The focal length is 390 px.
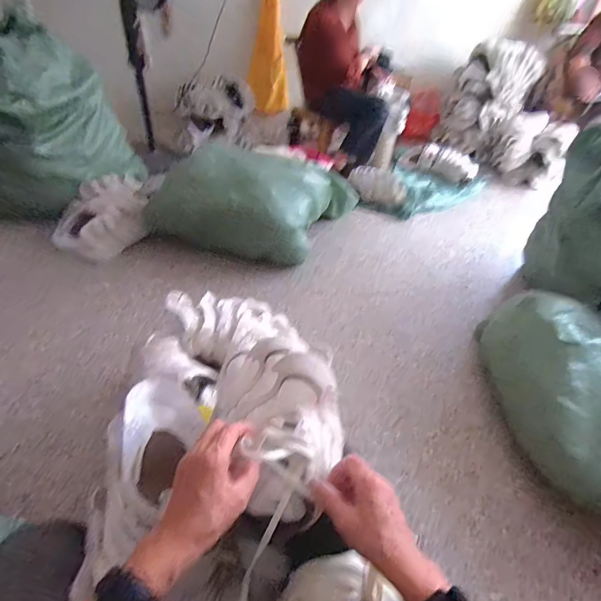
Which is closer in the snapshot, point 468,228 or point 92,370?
point 92,370

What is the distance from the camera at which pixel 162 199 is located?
1.477 metres

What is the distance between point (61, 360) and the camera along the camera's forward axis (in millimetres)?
1203

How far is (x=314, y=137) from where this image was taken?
215.1cm

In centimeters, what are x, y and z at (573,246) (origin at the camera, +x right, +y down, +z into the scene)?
(84.6, -16.8, 122.0)

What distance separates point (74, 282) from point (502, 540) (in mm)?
1533

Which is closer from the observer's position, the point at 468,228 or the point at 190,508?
the point at 190,508

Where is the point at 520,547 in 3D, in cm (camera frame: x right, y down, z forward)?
(49.0, 55.1, 87.8)

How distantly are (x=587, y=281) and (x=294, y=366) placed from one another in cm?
110.9

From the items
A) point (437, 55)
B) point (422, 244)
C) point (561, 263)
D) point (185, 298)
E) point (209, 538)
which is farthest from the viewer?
point (437, 55)

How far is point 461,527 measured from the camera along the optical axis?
904mm

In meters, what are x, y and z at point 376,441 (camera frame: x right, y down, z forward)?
(0.198, 0.369, 1.029)

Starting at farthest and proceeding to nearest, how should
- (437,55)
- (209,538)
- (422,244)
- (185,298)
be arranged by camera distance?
1. (437,55)
2. (422,244)
3. (185,298)
4. (209,538)

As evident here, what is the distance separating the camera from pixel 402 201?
6.141ft

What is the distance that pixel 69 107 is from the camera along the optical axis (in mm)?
1558

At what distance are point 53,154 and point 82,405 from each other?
104.3 cm

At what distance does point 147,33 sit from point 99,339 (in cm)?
153.1

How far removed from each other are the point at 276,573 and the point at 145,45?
2.247 metres

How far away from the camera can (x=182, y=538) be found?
360mm

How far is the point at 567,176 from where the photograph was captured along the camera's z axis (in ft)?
4.058

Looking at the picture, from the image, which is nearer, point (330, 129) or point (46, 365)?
point (46, 365)

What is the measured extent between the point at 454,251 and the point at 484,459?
1.009 metres

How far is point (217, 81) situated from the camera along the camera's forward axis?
6.790ft
